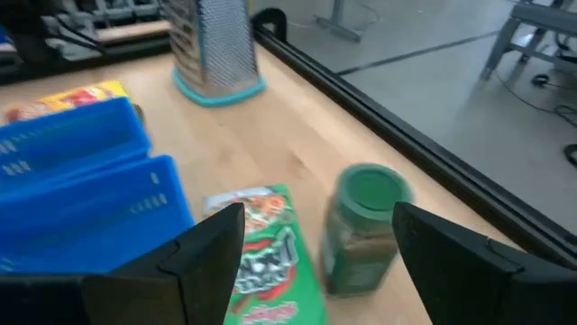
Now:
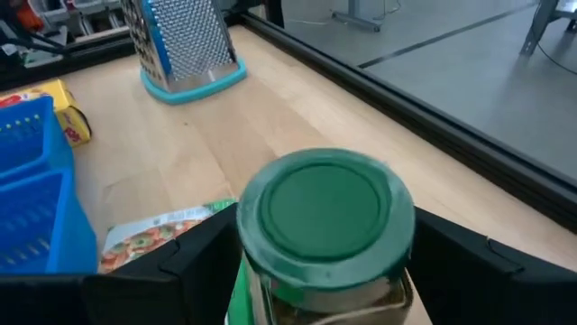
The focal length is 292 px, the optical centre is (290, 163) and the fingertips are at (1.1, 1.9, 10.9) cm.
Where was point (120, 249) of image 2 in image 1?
[216, 209]
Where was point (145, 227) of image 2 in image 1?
[228, 198]
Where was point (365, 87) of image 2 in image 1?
[360, 110]
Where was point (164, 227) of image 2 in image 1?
[242, 199]
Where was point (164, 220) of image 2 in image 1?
[240, 194]
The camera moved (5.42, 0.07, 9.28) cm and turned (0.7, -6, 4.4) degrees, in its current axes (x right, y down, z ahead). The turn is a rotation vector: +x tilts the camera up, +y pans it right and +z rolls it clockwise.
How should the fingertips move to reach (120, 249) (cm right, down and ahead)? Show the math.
In image 1: (216, 209)
Lens distortion: small
With the camera's turn undone = (216, 209) rotated by (-0.7, 6, -4.4) degrees = (251, 216)
Shift in x = 251 − 120 = 131 px
Pixels from centre = 251 − 290 = -39 px
Depth = (focal length × move right − pixels from centre × move ahead) / shift = (292 × 5.42 − (-39) × 9.28) / 131 = (1582.64 − (-361.92)) / 131 = 1944.56 / 131 = 14.8 cm
Right of the camera = (x − centre x) × depth / focal length = (120 − 290) × 14.8 / 292 = -8.6 cm
Down from the camera = (y − centre y) × depth / focal length = (249 − 163) × 14.8 / 292 = 4.4 cm
Offset = (right, down, depth) − fingertips = (-8.6, 4.4, 14.8) − (1.1, 1.9, 10.9) = (-9.7, 2.5, 3.9) cm
Between the fingers? no
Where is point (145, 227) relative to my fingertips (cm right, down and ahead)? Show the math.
In image 1: (228, 198)
Lens distortion: small
With the camera's turn undone = (228, 198) rotated by (-0.7, 6, -4.4) degrees = (262, 204)
Shift in x = 262 − 145 = 117 px
Pixels from centre = 262 − 290 = -28 px
Depth = (focal length × move right − pixels from centre × move ahead) / shift = (292 × 5.42 − (-28) × 9.28) / 117 = (1582.64 − (-259.84)) / 117 = 1842.48 / 117 = 15.7 cm
Right of the camera = (x − centre x) × depth / focal length = (145 − 290) × 15.7 / 292 = -7.8 cm
Down from the camera = (y − centre y) × depth / focal length = (227 − 163) × 15.7 / 292 = 3.4 cm
Offset = (right, down, depth) − fingertips = (-7.8, 3.4, 15.7) − (1.1, 1.9, 10.9) = (-8.9, 1.5, 4.8) cm
Between the fingers? no
